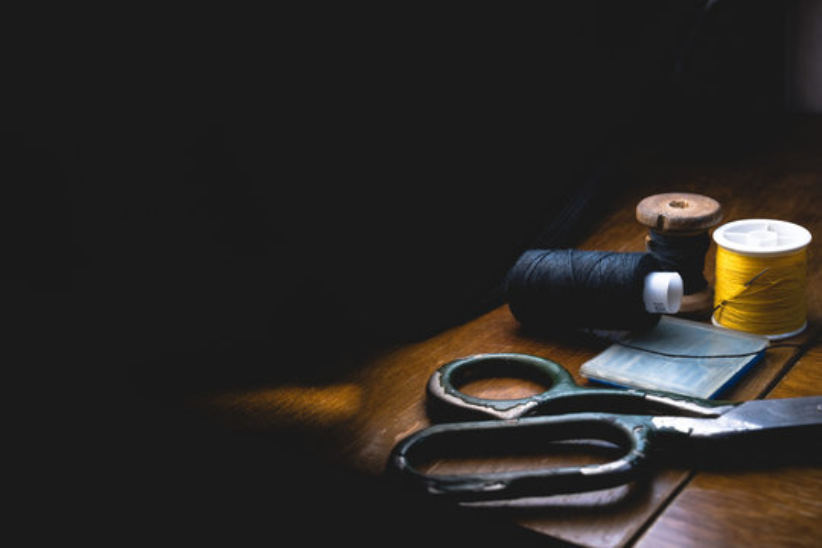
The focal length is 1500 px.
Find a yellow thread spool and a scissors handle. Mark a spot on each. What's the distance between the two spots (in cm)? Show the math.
Yellow thread spool: at (761, 277), depth ≈ 51.4 cm
Scissors handle: at (547, 399), depth ≈ 47.6 cm
Offset across the image ≈ 8.6 cm
Depth offset = 51.4 − 47.6 = 3.8 cm
Distance = √(offset across the image² + depth offset²) = √(8.6² + 3.8²) = 9.4 cm
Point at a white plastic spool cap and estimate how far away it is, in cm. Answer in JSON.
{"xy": [761, 238], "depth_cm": 52.6}
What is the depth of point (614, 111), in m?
0.67
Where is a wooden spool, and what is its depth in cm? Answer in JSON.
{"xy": [682, 224], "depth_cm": 53.4}
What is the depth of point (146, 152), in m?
0.52
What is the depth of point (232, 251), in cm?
55.1
